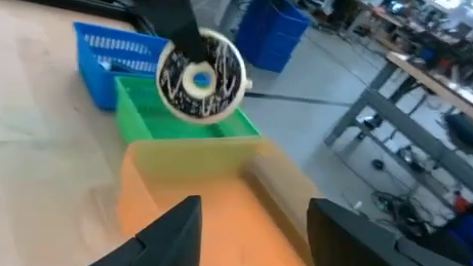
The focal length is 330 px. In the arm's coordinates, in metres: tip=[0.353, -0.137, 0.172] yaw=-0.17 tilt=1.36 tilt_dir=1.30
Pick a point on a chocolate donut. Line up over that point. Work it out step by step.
Chocolate donut: at (201, 77)
Going straight down, the gripper lands: below the picture
Gap right in the picture: about -0.010 m
Gap up in the picture: about 0.225 m
Picture right, in the arm's axes = (cos(yaw), sin(yaw)) = (cos(-0.17), sin(-0.17)) = (0.986, -0.169)
Picture up, in the arm's axes = (-sin(yaw), cos(yaw)) = (0.169, 0.986)
Move = gap right * picture right + gap up * picture up = -0.010 * (0.986, -0.169) + 0.225 * (0.169, 0.986) = (0.028, 0.224) m
New position = tip + move = (0.353, -0.137) + (0.028, 0.224) = (0.381, 0.087) m
Distance to move = sqrt(0.028^2 + 0.224^2) = 0.226 m
Already lined up (within 0.02 m)? 0.226 >= 0.02, so no
